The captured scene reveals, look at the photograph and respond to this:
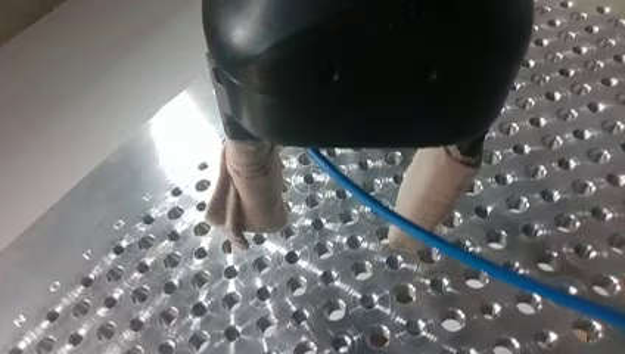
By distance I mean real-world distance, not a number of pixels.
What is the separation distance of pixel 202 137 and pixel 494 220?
0.164m

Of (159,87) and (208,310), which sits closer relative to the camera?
(208,310)

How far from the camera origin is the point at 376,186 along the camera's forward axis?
0.213 metres

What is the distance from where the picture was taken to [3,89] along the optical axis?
167.4 centimetres

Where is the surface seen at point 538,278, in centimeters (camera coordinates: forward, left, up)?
(17.0, -8.4, -3.3)

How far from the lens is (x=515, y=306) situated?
0.165m

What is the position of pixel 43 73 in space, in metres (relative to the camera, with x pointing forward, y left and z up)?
(1.697, 1.036, 0.446)

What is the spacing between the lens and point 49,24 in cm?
197.6

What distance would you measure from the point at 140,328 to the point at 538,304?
0.159m

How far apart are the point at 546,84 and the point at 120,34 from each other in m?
1.872

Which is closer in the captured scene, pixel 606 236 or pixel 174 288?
pixel 606 236

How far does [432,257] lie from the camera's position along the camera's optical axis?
18.6 cm

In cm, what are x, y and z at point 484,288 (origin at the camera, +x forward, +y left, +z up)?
(17.2, -6.4, -3.7)

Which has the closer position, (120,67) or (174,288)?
(174,288)

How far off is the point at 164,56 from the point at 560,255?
1.655 meters

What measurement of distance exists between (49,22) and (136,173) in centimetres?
217.0

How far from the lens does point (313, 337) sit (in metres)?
0.173

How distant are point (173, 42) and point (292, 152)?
1.613m

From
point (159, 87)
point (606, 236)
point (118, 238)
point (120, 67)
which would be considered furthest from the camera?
point (120, 67)

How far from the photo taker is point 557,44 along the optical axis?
0.819 ft

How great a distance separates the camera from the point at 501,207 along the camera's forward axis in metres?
0.192

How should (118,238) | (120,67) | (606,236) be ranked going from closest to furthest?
(606,236)
(118,238)
(120,67)

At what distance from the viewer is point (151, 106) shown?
4.675 feet
